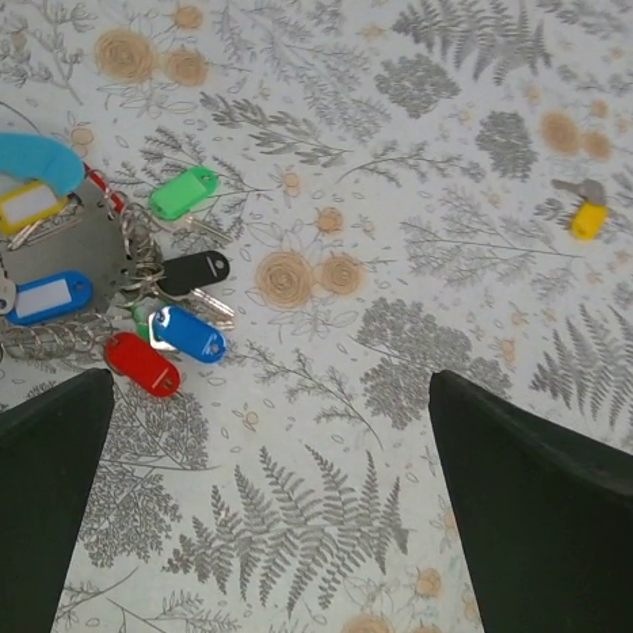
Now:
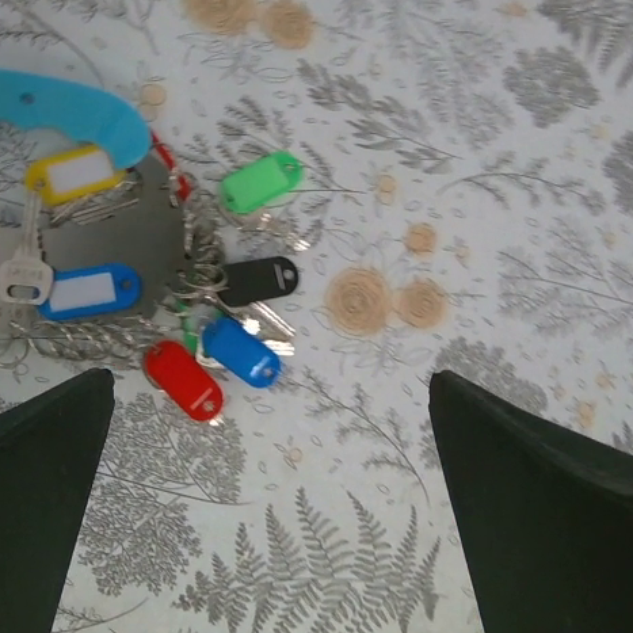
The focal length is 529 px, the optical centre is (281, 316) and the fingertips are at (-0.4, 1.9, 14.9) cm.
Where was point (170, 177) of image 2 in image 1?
[104, 196]
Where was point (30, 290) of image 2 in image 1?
out of view
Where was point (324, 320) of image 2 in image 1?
[258, 298]
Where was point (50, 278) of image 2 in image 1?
[14, 291]
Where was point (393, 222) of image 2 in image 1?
[303, 210]
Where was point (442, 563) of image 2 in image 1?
[405, 500]
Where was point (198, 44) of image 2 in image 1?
[114, 92]
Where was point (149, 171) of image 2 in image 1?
[87, 194]
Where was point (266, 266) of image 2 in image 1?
[199, 259]
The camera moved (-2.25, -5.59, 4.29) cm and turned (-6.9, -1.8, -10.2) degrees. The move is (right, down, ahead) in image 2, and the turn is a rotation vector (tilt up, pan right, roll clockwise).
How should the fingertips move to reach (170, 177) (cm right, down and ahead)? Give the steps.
In image 1: (104, 196)
Lens distortion: small
Without the rotation = (104, 196) rotated by (6.9, 1.8, 10.2) degrees = (146, 99)
Disparity in y = 99 - 177 = -78 px
Pixels from centre = 99 - 316 = -217 px
Depth = (focal length · move down - pixels from centre · move ahead) / disparity = (529 · (-5.59) - (-217) · 4.29) / (-78) = (-2957.11 - (-930.93)) / (-78) = -2026.18 / (-78) = 26.0 cm
Right of the camera = (x - centre x) · depth / focal length = (170 - 281) · 26.0 / 529 = -5.5 cm
Down from the camera = (y - centre y) · depth / focal length = (177 - 316) · 26.0 / 529 = -6.8 cm
From the fingertips = (right, down, depth) - fingertips = (-5.5, -6.8, 26.0) - (-0.4, 1.9, 14.9) = (-5.1, -8.7, 11.1) cm
Would the fingertips close on that exact spot? no
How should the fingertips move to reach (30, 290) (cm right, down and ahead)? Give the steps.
In image 1: out of view, so can't triangulate
Depth by eye ≈ 24.8 cm
Right of the camera = (x - centre x) · depth / focal length = (30 - 281) · 24.8 / 529 = -11.8 cm
Down from the camera = (y - centre y) · depth / focal length = (290 - 316) · 24.8 / 529 = -1.2 cm
From the fingertips = (right, down, depth) - fingertips = (-11.8, -1.2, 24.8) - (-0.4, 1.9, 14.9) = (-11.4, -3.1, 9.9) cm
Would the fingertips close on that exact spot? no
